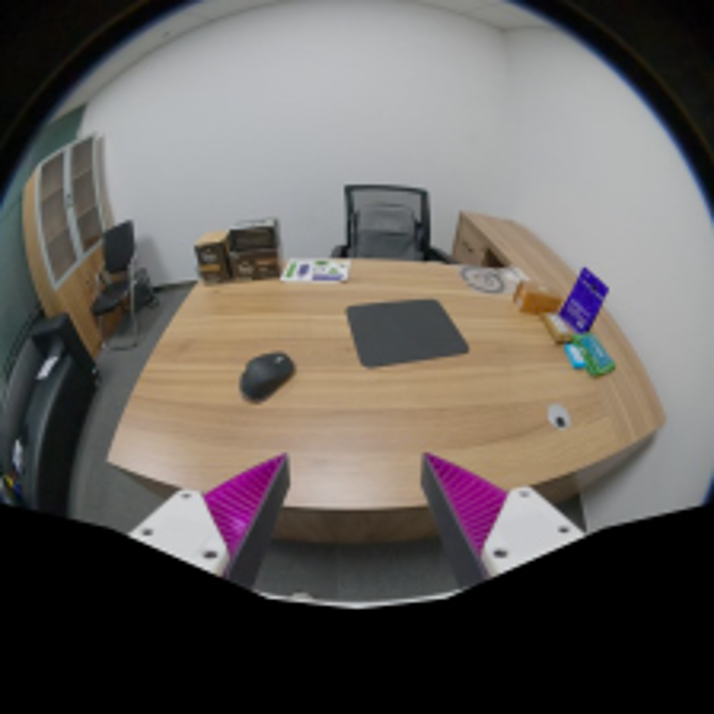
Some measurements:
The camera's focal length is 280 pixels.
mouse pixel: <266, 374>
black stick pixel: not in view
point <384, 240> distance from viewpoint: 117.3 centimetres
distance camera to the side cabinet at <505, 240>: 115.7 centimetres
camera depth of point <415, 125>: 130.1 centimetres
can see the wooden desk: true
